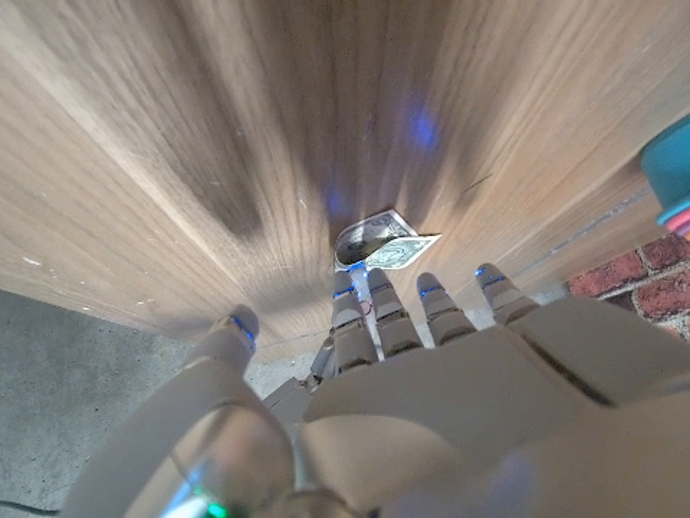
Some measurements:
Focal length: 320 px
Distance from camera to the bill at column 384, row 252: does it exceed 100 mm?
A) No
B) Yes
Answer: B
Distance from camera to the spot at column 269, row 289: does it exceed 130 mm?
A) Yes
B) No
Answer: A
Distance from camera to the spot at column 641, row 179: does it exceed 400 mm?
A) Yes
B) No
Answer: B
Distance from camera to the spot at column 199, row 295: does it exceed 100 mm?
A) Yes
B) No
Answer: A
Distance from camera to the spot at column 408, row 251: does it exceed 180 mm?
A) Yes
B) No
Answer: A
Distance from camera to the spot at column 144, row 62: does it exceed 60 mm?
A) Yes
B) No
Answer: A
